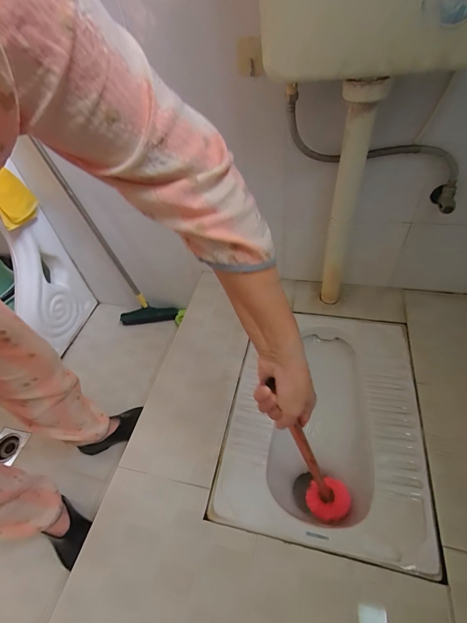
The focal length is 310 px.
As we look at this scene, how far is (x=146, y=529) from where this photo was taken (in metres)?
0.572

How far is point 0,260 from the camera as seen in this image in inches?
47.13

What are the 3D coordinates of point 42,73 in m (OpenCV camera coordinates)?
(-0.100, -0.125, 0.164)

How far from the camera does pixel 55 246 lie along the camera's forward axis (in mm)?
1076

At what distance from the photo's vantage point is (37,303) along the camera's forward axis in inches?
40.18

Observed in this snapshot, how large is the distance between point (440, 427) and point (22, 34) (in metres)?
0.816

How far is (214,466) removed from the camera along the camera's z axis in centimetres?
63.3

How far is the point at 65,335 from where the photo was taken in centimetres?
111.4

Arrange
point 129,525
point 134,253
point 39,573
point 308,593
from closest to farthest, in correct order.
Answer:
1. point 308,593
2. point 129,525
3. point 39,573
4. point 134,253

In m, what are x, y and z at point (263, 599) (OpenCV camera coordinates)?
(0.049, 0.463, 0.509)

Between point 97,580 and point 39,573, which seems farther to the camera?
point 39,573

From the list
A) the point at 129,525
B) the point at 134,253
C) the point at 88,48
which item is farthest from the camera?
the point at 134,253

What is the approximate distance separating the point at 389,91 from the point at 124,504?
0.871 meters

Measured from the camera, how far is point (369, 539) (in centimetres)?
53.4

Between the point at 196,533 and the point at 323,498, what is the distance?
0.261m

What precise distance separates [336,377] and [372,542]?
0.334 metres

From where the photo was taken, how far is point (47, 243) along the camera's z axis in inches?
41.21

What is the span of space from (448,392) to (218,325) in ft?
1.889

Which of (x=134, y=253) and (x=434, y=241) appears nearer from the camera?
(x=434, y=241)

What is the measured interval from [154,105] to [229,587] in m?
0.674

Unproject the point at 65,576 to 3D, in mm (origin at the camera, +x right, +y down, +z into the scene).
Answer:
(-378, 598, 721)

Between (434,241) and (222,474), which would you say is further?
(434,241)

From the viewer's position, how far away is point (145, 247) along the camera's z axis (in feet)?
3.418
